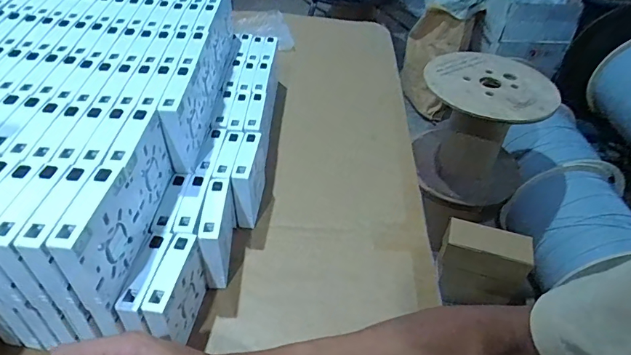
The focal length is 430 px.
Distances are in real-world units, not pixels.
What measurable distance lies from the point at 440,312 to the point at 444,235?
81.7 cm

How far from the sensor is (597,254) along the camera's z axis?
1.07 m

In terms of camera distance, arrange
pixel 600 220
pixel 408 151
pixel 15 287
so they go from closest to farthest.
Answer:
pixel 15 287 → pixel 408 151 → pixel 600 220

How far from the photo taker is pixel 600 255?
106.2 centimetres

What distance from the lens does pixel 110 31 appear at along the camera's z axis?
0.54m

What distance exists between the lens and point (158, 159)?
0.44m

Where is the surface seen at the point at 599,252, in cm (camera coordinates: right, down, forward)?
(70.3, 18.5, 107.2)

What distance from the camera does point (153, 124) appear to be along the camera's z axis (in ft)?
1.38

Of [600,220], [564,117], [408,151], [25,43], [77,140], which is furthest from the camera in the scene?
[564,117]

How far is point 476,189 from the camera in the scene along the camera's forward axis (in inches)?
49.67

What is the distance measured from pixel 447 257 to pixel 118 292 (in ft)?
3.09

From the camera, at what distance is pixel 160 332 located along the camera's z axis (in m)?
0.38

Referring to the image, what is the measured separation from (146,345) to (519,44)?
6.258 ft

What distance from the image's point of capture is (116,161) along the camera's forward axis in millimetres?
363

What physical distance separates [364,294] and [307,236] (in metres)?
0.10

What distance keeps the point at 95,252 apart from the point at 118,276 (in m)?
0.04

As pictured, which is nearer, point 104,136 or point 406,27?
point 104,136

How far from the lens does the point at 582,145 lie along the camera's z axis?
1389mm

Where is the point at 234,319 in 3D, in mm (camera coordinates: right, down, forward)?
(-84, 147, 449)

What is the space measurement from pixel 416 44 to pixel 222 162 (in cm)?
164.6

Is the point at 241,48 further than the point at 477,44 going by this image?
No

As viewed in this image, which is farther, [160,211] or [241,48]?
[241,48]

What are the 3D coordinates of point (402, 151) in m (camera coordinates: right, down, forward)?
(0.136, -0.040, 0.678)
